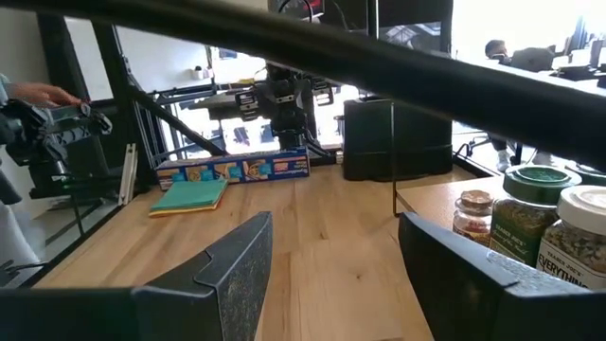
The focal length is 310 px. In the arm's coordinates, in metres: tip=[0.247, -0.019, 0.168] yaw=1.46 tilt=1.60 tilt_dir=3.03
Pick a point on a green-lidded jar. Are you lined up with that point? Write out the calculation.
Green-lidded jar: pixel (525, 214)
Where the gripper would land if lowered vertically: below the image
Offset right in the image ~ 0.139 m
Offset up in the image ~ 0.098 m
Image right, in the arm's axes = (cos(yaw), sin(yaw)) = (cos(1.46), sin(1.46)) = (0.111, 0.994)
Image up, in the arm's axes = (-sin(yaw), cos(yaw)) = (-0.994, 0.111)
Move = offset right * image right + offset up * image up = 0.139 * (0.111, 0.994) + 0.098 * (-0.994, 0.111) = (-0.082, 0.149) m
New position = tip + move = (0.247, -0.019) + (-0.082, 0.149) = (0.165, 0.130) m
Distance to move = sqrt((-0.082)**2 + 0.149**2) = 0.170 m
Lined up (within 0.02 m)? 0.170 >= 0.02, so no
